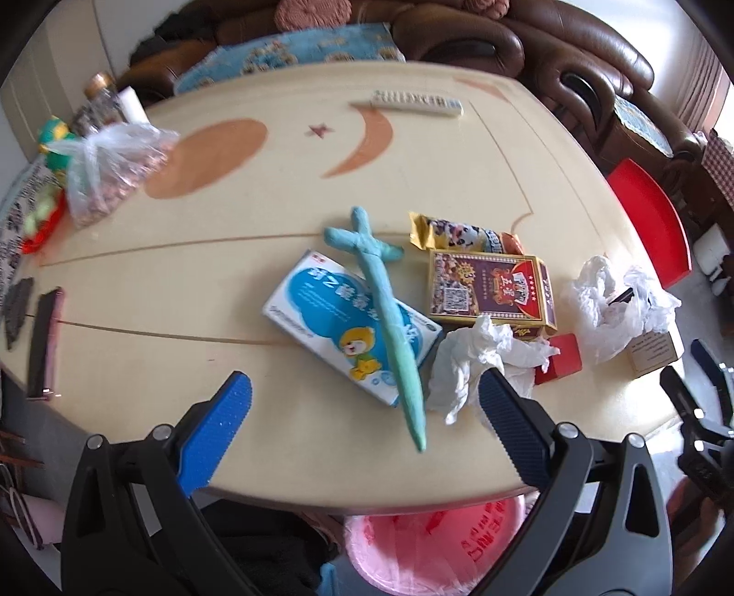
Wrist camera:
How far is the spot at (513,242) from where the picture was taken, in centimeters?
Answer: About 21.2 centimeters
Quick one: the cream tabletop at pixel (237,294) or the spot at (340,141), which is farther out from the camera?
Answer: The spot at (340,141)
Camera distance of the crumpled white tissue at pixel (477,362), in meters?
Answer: About 0.154 meters
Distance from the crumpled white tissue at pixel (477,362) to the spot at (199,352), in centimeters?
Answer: About 20.5 centimeters
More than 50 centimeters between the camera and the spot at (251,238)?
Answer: No
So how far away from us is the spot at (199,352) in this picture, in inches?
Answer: About 7.7 inches
